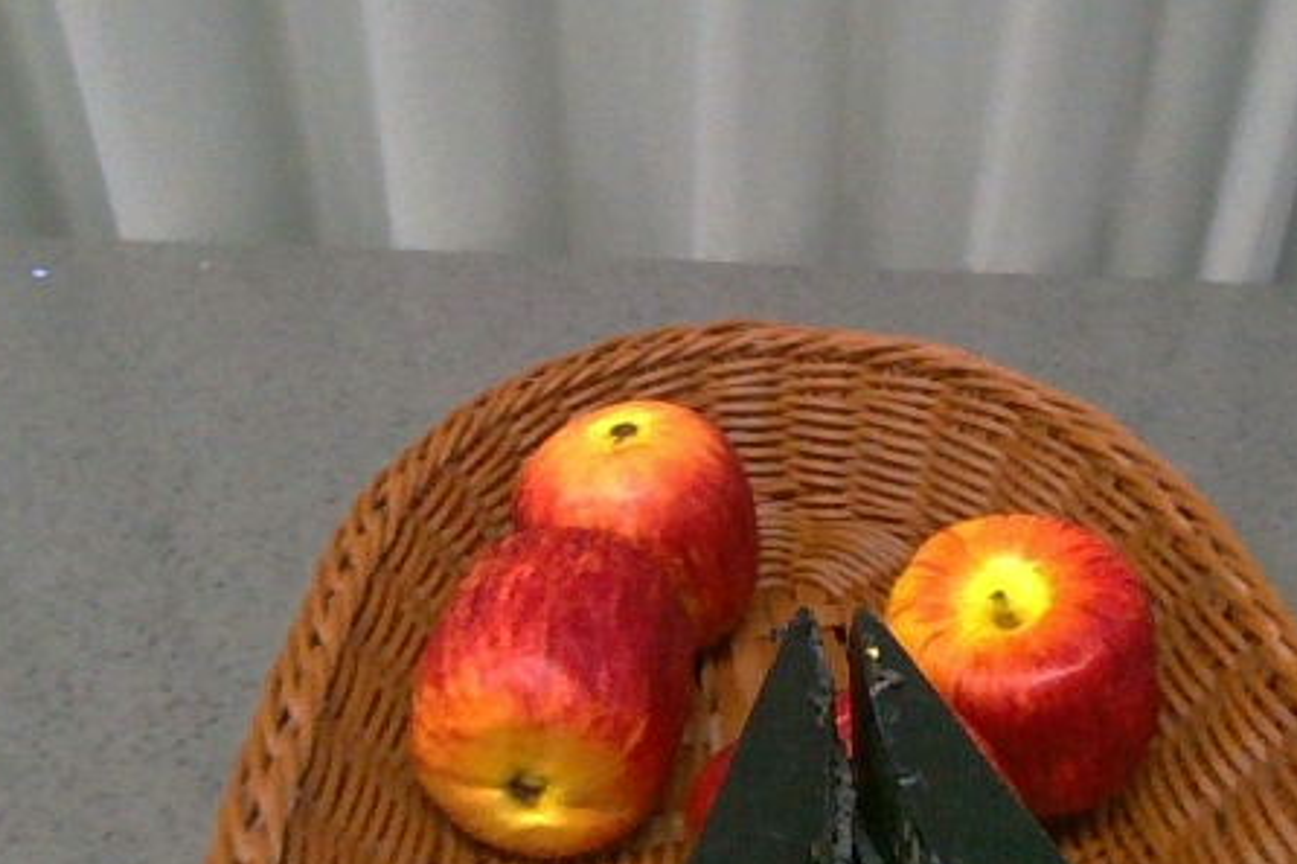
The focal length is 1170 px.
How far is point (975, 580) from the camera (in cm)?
27.3
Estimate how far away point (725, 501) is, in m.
0.31
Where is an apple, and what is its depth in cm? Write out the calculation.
Position in the image: (1025, 644)
Edges: (955, 525), (1141, 764)
Span in pixels = √((1141 - 955)² + (764 - 525)²) = 303 px
Physical span ≈ 6.9 cm
Distance from the camera = focal length × physical span / span in pixels = 1170 × 6.9 / 303 = 26.6 cm
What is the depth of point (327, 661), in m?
0.26
